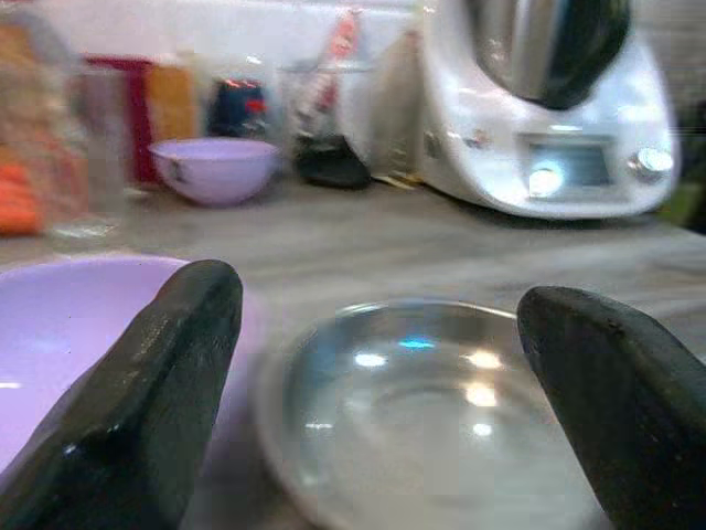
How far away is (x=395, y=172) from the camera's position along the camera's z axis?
676 mm

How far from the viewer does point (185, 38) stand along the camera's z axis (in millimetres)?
630

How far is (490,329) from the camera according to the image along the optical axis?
0.797 ft

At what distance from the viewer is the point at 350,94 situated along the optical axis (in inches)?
24.61

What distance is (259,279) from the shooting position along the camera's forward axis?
35.6 cm

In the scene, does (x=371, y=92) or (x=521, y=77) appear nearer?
(x=521, y=77)

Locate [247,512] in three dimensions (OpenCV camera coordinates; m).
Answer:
(-0.040, 0.092, 0.165)

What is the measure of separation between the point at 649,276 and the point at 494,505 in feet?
1.00

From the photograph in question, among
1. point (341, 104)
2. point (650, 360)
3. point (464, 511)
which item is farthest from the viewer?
point (341, 104)

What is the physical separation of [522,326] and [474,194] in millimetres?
403

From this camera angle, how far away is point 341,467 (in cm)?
18.2

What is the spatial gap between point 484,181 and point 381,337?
11.59 inches

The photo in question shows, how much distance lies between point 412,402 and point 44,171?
31.3 cm

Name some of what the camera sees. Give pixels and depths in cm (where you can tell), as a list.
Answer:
- steel bowl [420,409]: 21.8 cm
- purple bowl [77,332]

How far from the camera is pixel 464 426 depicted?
209 mm

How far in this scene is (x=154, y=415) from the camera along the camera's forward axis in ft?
0.20

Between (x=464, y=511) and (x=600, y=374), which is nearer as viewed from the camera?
(x=600, y=374)

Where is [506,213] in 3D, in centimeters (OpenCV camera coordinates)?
(18.2, -6.1, 53.9)
